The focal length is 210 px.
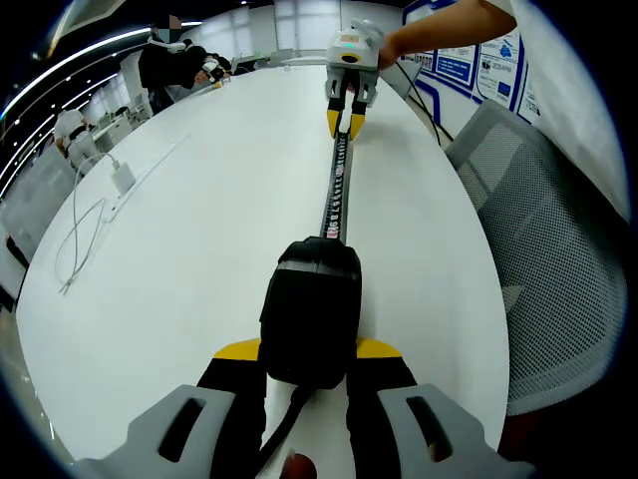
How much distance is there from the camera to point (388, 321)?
0.156 m

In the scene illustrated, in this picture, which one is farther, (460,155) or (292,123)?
(292,123)

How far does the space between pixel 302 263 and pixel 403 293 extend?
0.122 meters

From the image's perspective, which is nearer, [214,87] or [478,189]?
[478,189]

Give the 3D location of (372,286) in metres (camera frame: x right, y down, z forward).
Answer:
(0.050, 0.038, 0.176)

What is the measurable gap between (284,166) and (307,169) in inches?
1.40

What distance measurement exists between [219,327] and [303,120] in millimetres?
426

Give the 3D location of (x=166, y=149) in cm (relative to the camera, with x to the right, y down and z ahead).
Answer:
(-36.2, -23.1, 38.9)

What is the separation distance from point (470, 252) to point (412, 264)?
83 mm

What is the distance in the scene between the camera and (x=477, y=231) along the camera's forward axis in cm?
21.0

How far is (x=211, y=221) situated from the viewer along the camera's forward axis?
0.754 ft

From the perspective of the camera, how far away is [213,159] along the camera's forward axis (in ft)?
1.059

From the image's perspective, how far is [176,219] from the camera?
0.236 m

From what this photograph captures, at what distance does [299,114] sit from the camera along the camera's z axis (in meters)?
0.433

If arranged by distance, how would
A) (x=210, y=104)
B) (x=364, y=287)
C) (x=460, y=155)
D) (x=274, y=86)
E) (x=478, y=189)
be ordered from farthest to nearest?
(x=274, y=86) → (x=210, y=104) → (x=460, y=155) → (x=478, y=189) → (x=364, y=287)

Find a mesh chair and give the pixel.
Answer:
(538, 260)

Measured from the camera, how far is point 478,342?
13.3 centimetres

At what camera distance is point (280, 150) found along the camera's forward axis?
0.321 metres
